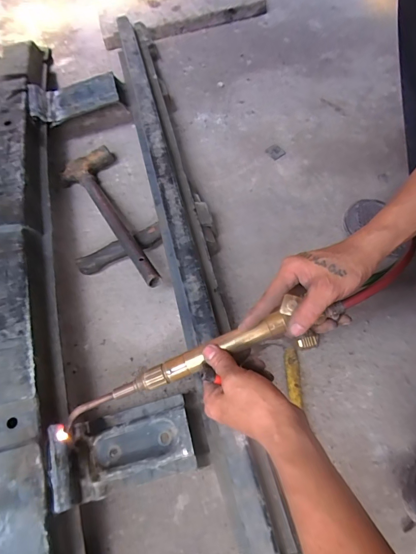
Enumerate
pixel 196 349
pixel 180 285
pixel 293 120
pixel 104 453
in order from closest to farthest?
pixel 196 349, pixel 104 453, pixel 180 285, pixel 293 120

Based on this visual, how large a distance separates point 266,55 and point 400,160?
1.438ft

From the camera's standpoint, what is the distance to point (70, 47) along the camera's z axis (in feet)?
3.188

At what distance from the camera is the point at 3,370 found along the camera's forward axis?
0.471 m

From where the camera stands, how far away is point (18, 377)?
0.468m

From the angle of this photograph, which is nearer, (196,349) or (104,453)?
(196,349)

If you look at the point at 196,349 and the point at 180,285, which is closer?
the point at 196,349

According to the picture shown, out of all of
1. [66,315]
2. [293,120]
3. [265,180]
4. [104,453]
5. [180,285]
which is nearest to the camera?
[104,453]

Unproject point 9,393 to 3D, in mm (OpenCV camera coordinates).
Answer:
(-254, 151, 457)

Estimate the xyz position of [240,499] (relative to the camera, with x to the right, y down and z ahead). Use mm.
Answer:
(38, 265, 405)

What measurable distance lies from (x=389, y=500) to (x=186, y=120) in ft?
2.659

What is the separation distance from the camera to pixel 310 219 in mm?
678

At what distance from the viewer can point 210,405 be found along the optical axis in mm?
357

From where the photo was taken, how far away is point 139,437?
0.458 m

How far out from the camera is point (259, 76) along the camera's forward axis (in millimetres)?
877

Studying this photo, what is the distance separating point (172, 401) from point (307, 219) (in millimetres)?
425

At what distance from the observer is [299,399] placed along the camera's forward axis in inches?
19.92

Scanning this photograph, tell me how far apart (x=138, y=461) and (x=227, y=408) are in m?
0.176

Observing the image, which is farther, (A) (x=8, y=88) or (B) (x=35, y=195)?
(A) (x=8, y=88)

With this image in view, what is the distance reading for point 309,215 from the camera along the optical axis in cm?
68.3

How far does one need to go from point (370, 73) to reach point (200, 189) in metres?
0.523

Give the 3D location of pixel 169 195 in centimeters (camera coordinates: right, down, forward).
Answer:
(-6.4, -13.9, 61.1)

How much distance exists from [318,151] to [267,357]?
1.493 ft
